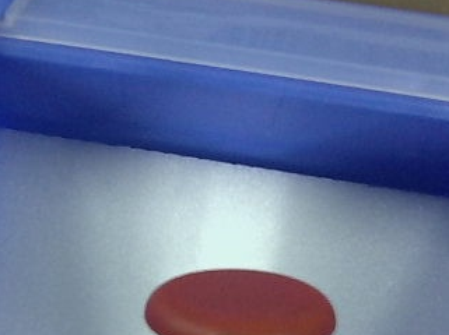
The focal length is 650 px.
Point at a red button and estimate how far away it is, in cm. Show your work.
Pixel: (234, 320)
Edge pixels: (147, 321), (335, 321)
Size in the image = 335 - 147 = 188 px
Physical size ~ 3.9 cm
Distance = focal length * physical size / size in the image = 650 * 3.9 / 188 = 13.5 cm
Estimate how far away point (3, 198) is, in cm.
21.0
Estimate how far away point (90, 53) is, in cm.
16.8
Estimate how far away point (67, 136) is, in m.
0.207
